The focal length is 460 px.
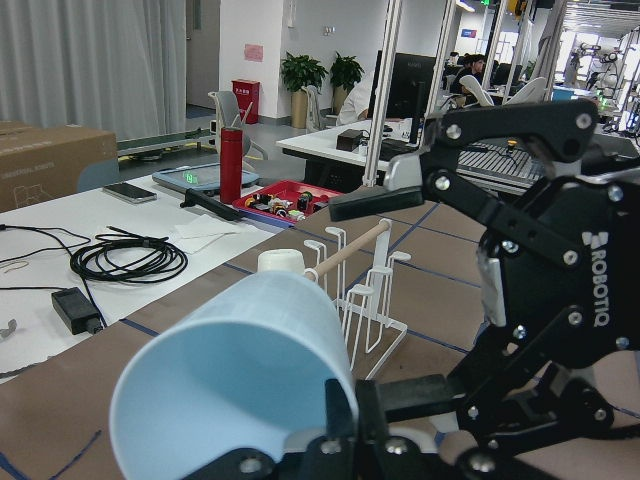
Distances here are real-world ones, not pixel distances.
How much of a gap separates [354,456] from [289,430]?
7.1 cm

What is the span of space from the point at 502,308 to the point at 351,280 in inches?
27.47

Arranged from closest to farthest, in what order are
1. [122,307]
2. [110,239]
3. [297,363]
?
1. [297,363]
2. [122,307]
3. [110,239]

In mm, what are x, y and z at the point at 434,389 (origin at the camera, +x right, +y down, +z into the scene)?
(53, 70, 219)

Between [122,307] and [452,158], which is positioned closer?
[452,158]

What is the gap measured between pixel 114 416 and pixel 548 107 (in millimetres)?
189

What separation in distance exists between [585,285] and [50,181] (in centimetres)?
314.7

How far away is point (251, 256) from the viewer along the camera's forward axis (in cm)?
93.4

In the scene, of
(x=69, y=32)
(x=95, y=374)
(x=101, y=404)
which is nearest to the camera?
(x=101, y=404)

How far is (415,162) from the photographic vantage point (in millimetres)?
184

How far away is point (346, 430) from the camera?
0.407ft

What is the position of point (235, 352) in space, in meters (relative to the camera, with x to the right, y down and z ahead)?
(-0.039, 0.049, 0.206)

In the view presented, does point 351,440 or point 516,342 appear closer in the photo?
point 351,440

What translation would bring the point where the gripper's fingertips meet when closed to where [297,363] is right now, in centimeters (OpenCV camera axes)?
(-2.4, -0.4, 4.6)

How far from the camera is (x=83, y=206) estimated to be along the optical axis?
1268 millimetres

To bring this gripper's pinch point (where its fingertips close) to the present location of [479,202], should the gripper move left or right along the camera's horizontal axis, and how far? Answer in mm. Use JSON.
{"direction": "right", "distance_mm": 51}

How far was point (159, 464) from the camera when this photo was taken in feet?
0.513

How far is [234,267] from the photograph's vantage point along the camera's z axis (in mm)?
884

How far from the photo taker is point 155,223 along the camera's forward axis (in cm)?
121.9

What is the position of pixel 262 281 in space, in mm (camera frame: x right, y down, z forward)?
(-25, 16, 192)

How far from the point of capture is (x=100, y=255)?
1017mm

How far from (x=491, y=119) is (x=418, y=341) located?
595 mm

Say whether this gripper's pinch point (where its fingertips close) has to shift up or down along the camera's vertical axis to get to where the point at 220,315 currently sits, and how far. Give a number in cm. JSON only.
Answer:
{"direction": "up", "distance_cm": 3.4}

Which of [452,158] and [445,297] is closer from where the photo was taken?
[452,158]

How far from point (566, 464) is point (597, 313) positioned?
45.4 centimetres

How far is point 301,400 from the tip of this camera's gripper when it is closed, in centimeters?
4.2

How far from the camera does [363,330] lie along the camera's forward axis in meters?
0.740
